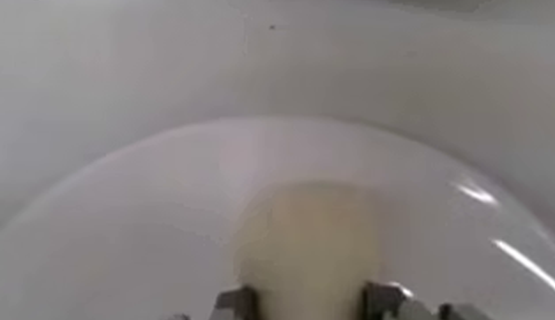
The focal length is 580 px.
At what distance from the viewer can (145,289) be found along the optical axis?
0.829 ft

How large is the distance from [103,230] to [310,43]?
131mm

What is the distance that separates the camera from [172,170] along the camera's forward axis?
9.99 inches

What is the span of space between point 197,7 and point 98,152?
0.085 metres

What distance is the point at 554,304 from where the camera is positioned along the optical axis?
0.270 meters

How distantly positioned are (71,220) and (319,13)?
0.498 feet

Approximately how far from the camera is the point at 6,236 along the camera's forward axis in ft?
0.789

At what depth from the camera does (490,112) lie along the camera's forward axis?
0.290 metres

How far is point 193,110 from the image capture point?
276 mm

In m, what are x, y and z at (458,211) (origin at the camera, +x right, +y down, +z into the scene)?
(0.083, 0.024, 0.267)

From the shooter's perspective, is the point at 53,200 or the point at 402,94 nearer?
the point at 53,200

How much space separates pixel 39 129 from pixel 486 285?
8.57 inches

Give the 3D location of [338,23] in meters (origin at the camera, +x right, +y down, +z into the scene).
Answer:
(0.030, -0.067, 0.289)

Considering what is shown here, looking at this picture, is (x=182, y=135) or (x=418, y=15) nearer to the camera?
(x=182, y=135)

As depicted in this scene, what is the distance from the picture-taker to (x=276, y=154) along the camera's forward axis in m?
0.259

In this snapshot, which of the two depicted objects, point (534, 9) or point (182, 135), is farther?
point (534, 9)

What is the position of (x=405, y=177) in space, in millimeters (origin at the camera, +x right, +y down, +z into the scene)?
(58, 8, 265)

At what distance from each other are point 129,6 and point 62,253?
121mm

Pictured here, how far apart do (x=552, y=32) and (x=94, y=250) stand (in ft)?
0.817

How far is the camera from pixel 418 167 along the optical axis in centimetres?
26.6

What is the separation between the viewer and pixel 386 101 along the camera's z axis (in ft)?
0.937
